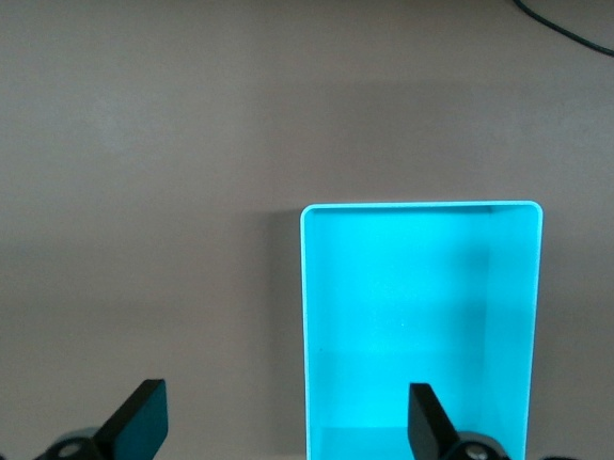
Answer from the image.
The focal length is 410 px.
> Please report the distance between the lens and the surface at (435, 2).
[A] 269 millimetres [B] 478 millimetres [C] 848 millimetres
[B] 478 millimetres
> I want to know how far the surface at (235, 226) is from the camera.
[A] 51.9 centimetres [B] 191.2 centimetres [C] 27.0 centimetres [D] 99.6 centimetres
[A] 51.9 centimetres
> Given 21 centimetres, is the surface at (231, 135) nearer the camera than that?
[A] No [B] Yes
[A] No
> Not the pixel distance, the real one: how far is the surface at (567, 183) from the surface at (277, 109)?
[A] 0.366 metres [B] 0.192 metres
[A] 0.366 metres
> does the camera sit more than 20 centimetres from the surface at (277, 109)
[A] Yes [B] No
[A] Yes
